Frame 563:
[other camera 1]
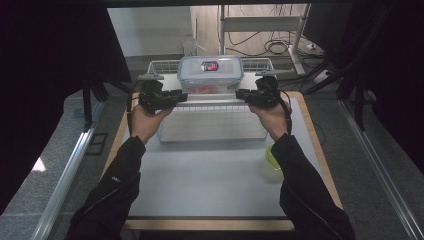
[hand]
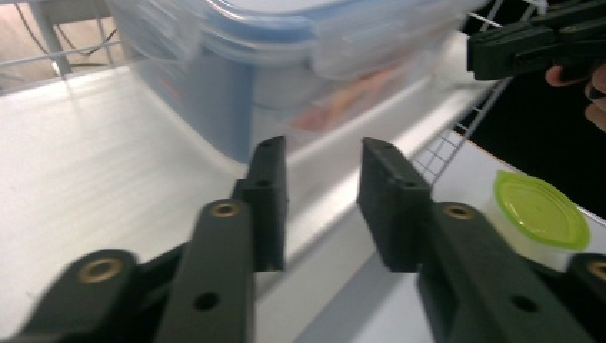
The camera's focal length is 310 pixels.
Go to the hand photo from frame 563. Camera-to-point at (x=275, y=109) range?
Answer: Somewhere near 13.8 cm.
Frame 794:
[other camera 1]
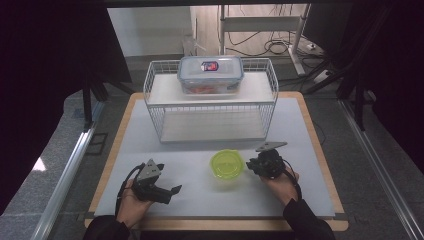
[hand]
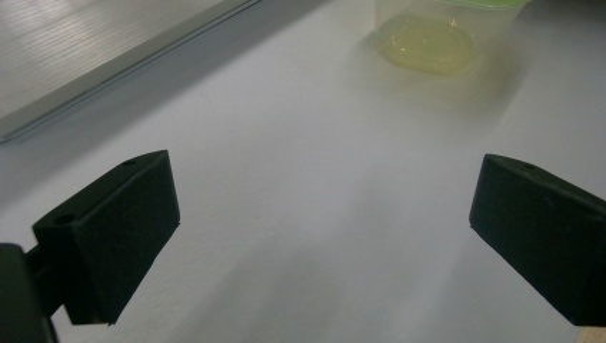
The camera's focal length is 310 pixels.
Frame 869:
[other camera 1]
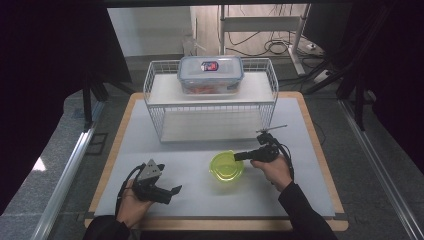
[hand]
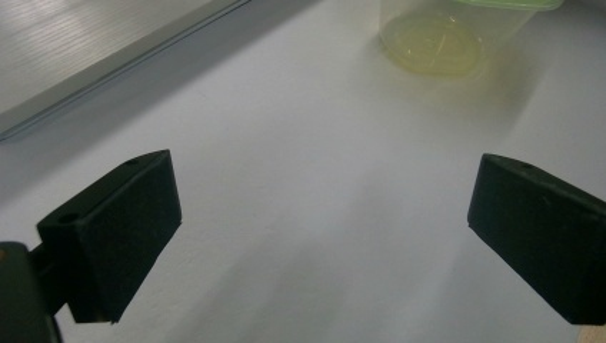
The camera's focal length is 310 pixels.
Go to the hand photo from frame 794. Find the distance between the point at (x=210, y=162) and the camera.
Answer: 16.5 cm or so.
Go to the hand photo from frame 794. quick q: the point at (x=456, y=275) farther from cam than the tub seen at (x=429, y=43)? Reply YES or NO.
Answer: NO
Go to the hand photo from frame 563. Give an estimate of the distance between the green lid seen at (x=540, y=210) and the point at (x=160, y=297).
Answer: About 42.9 cm, straight-line.
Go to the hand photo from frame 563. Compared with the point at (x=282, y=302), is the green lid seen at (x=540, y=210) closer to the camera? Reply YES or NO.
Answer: NO
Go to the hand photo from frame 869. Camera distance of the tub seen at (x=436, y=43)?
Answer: Looks like 22.2 cm.
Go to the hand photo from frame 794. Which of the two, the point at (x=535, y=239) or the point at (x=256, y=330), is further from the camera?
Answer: Probably the point at (x=256, y=330).
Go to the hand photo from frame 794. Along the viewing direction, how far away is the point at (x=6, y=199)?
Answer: Roughly 15.0 cm.
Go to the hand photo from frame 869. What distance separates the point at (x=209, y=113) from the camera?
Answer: 18.1 cm, roughly.
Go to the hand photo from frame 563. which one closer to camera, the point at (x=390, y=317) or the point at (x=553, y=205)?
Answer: Closer: the point at (x=390, y=317)
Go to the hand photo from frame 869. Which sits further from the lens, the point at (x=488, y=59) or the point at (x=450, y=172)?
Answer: The farther one is the point at (x=488, y=59).
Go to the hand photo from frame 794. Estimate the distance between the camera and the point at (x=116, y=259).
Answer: I'd say 6.5 cm.
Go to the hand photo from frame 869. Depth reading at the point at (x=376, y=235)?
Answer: The depth is 14.3 cm.
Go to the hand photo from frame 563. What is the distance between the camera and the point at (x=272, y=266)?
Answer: That's 8.6 cm.
